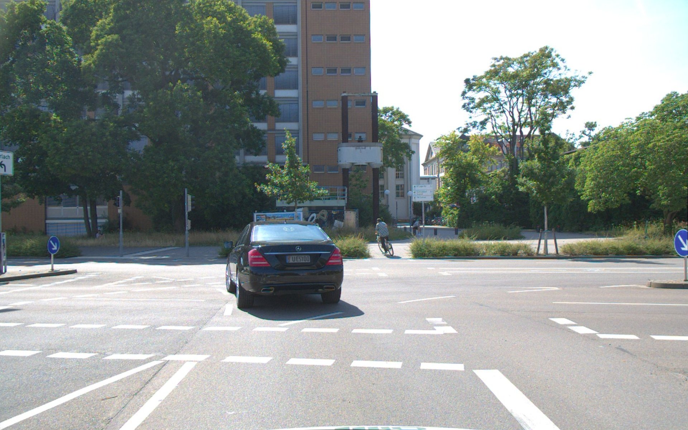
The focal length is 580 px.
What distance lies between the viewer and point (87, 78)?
36.8 m

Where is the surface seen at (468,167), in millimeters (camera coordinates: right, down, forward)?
(13096, -4668, 63683)

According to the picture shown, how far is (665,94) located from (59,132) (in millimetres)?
37256

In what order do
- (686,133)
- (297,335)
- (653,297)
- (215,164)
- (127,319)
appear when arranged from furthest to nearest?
(215,164) > (686,133) > (653,297) > (127,319) > (297,335)

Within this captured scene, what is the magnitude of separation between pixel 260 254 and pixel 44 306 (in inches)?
204

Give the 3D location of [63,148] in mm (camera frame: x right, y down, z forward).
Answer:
(-17638, -3678, 35642)

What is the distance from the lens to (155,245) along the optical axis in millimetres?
38405

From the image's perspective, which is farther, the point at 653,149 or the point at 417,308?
the point at 653,149

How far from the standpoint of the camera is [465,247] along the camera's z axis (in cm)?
2731

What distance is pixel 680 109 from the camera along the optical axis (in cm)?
3239

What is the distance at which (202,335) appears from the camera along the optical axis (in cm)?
772

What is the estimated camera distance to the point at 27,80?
3727cm

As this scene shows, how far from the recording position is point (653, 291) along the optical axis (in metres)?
12.0

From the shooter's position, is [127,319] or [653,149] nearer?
[127,319]

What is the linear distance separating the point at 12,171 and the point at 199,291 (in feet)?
33.5

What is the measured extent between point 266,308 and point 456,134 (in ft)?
196

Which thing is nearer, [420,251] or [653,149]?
[420,251]

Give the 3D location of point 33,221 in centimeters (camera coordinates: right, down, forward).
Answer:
(-2931, 92, 5371)

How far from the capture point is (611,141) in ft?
115

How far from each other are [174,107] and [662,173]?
97.9 feet

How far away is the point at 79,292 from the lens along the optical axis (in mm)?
13826

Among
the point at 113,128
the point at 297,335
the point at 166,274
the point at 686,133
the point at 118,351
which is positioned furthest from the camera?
the point at 113,128

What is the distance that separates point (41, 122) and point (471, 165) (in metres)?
42.6
